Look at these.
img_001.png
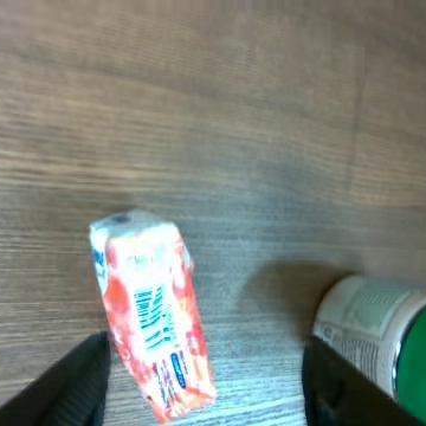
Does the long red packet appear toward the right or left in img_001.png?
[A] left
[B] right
[A]
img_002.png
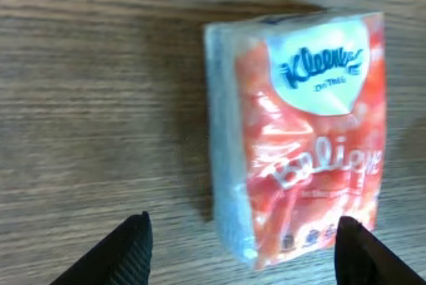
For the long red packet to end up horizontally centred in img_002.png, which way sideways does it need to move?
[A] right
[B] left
[B]
